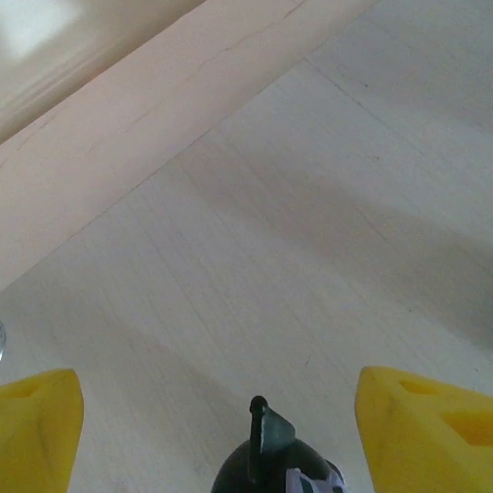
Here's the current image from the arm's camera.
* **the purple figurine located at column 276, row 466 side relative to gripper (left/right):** right
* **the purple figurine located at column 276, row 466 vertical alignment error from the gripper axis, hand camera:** 0.9 in down
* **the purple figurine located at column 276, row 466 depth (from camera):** 4.1 in
